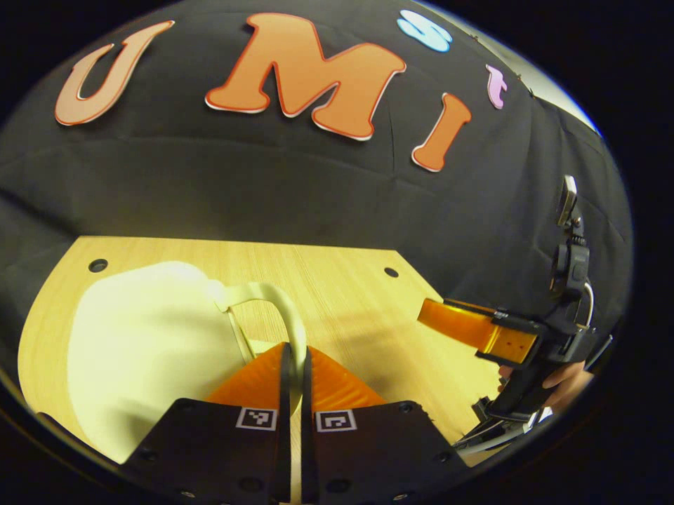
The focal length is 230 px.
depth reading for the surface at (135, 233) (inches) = 16.3
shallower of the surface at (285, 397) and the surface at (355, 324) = surface at (285, 397)
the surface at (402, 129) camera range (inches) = 19.6
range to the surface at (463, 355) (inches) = 18.9
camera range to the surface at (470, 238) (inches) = 31.6
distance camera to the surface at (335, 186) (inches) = 22.5
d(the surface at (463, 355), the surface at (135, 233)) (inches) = 37.8
